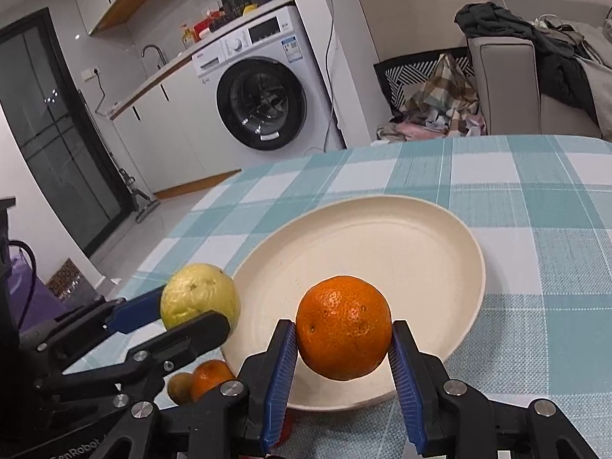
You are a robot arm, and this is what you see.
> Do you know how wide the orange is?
Looks like 37 mm.
